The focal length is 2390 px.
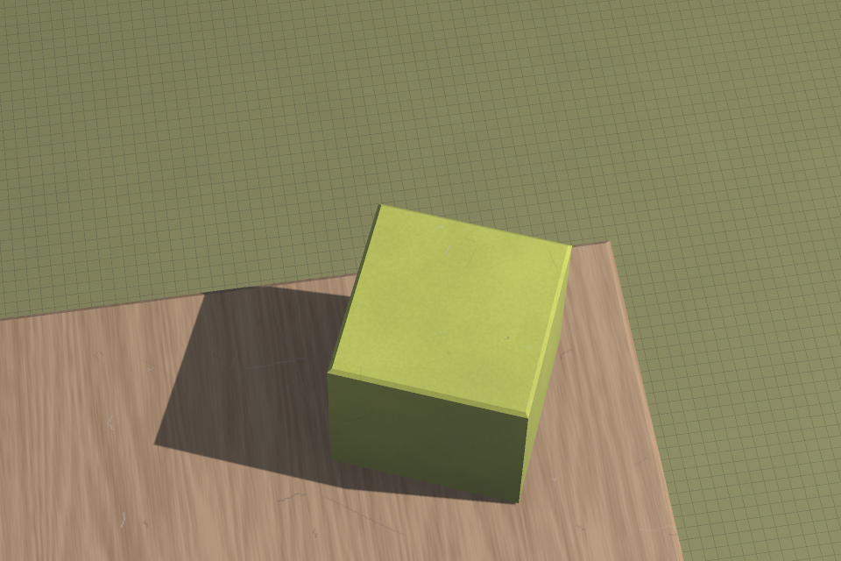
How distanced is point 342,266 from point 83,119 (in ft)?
0.726

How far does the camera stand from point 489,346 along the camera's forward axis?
0.610 meters

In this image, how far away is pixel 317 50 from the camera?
5.674 feet

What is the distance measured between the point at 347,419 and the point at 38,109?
3.657ft

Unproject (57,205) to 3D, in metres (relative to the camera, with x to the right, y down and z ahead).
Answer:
(-0.252, -0.052, 1.660)

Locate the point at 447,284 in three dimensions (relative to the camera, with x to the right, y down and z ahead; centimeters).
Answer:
(0.7, 0.1, 61.9)

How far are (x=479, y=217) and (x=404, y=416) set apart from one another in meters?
1.046

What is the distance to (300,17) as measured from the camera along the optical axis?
68.67 inches

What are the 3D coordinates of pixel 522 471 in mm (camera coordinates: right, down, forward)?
(27, 50, 628)

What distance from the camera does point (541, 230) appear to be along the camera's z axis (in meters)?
1.655

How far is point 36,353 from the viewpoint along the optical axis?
0.667 metres

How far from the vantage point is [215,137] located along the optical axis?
169.0 centimetres

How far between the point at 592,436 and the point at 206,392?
0.107 metres

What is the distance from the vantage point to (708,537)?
5.050 feet

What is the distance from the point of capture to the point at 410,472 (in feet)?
2.116

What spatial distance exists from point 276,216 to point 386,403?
3.450 ft

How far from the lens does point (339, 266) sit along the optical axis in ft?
5.374

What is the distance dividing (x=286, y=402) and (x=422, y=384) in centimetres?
6.8
